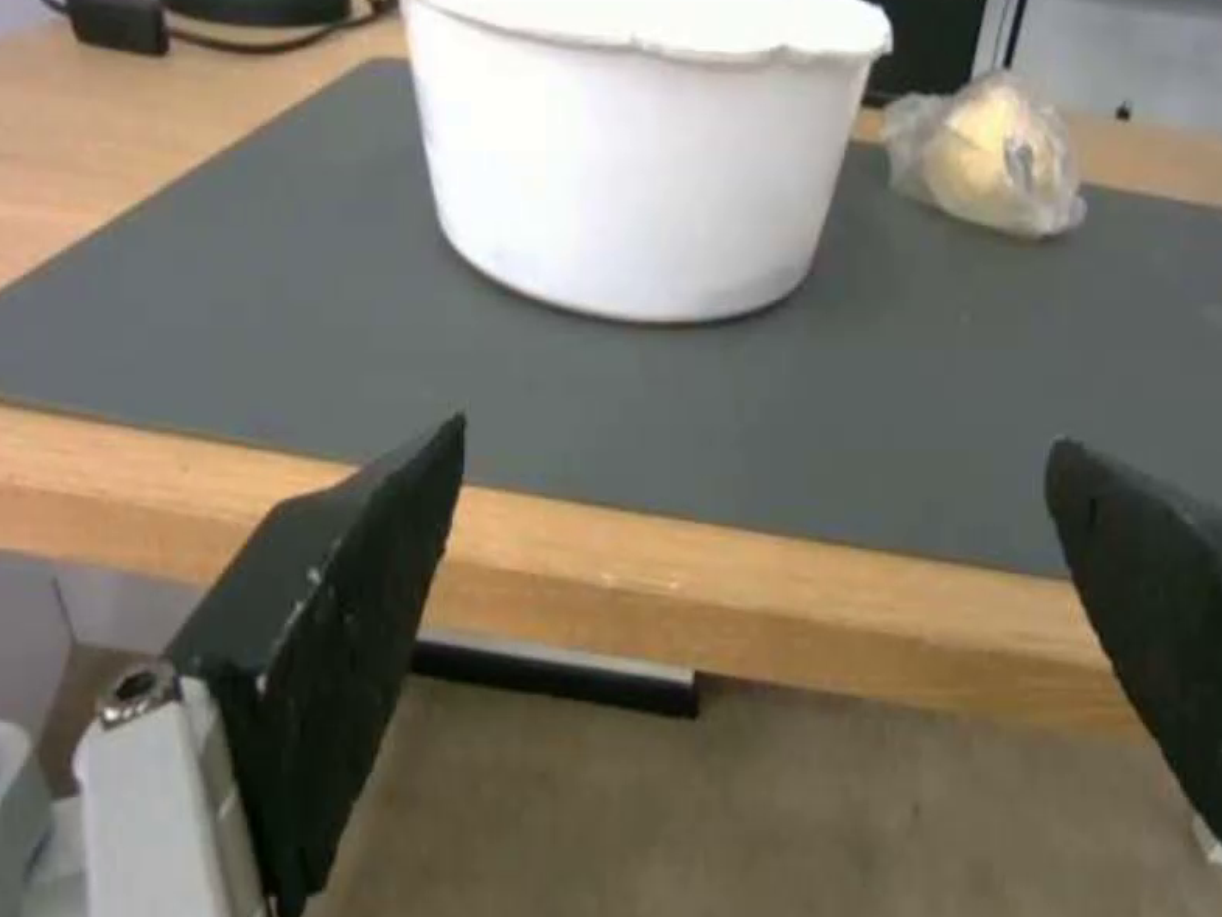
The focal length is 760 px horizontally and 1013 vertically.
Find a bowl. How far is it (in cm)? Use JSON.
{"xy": [631, 153], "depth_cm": 28.7}
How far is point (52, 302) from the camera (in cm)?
28.2
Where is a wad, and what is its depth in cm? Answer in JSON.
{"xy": [981, 153], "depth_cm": 45.2}
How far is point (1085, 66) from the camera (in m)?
2.860
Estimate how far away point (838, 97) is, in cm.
31.2
